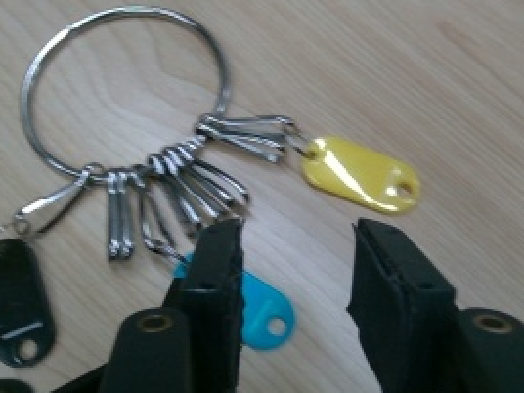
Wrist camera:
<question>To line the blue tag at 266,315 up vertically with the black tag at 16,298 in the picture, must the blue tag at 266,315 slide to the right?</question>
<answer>No</answer>
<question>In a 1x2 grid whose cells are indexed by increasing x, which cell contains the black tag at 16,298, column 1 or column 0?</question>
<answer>Column 0</answer>
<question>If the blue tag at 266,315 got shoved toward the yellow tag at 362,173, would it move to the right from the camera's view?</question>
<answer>Yes</answer>
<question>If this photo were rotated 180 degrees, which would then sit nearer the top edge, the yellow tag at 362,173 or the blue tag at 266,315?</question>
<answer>The blue tag</answer>
